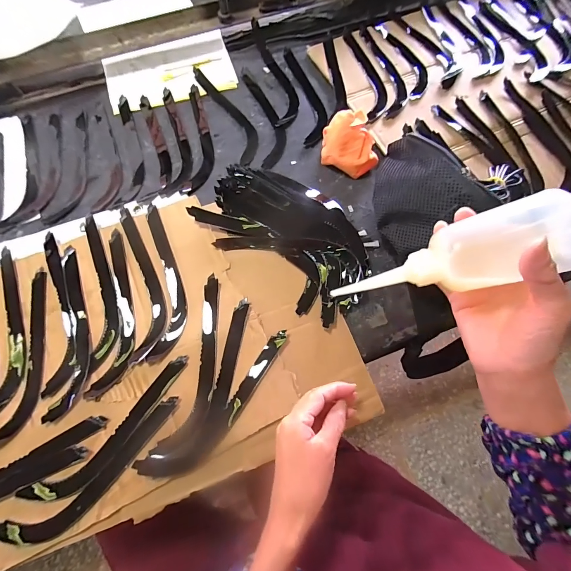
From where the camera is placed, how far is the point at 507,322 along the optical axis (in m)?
0.260

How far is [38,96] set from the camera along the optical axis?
53.3 centimetres

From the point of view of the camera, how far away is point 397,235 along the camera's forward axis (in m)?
0.390

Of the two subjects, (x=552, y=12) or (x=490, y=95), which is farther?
(x=552, y=12)

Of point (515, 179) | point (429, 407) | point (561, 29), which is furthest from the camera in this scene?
point (429, 407)

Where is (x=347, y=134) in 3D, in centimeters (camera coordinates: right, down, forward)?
(8.5, -20.8, 43.3)

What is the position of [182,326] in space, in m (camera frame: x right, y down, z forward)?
(-0.130, 0.052, 0.390)

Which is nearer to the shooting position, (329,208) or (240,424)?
(240,424)

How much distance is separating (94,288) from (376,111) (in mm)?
501

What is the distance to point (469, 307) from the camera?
0.287 m

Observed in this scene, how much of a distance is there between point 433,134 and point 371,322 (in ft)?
1.007

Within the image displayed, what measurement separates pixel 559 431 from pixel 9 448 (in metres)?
0.541

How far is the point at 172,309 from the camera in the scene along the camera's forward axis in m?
0.396

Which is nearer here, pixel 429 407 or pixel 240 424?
pixel 240 424

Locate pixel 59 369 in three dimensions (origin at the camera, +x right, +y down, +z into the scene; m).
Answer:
(-0.275, 0.102, 0.372)

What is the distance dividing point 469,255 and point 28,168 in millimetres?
615

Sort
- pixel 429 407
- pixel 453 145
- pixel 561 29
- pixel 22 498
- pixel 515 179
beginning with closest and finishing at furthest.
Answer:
pixel 22 498, pixel 515 179, pixel 453 145, pixel 561 29, pixel 429 407

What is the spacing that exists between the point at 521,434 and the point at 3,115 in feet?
2.693

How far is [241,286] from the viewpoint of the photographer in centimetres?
41.0

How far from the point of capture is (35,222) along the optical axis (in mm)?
449

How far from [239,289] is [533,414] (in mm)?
320

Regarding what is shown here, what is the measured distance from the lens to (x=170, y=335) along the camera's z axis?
38.4cm

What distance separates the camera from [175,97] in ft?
1.740
